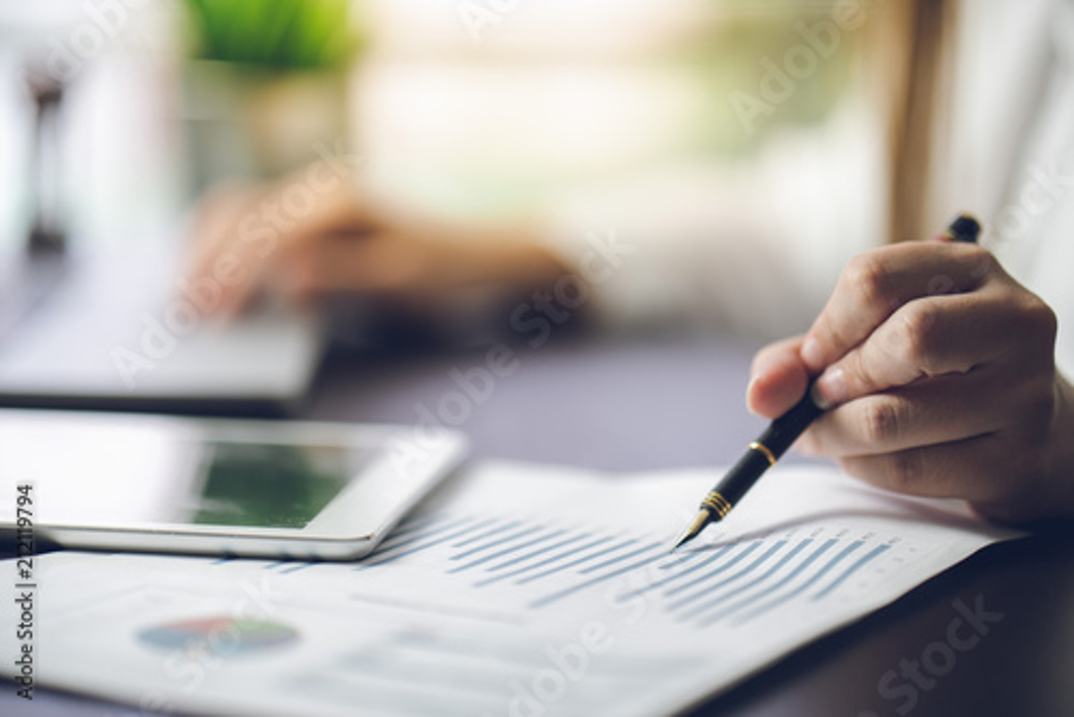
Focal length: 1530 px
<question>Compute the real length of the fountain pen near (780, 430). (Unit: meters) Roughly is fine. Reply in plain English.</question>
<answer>The longest measurement of the fountain pen near (780, 430) is around 0.12 metres.</answer>
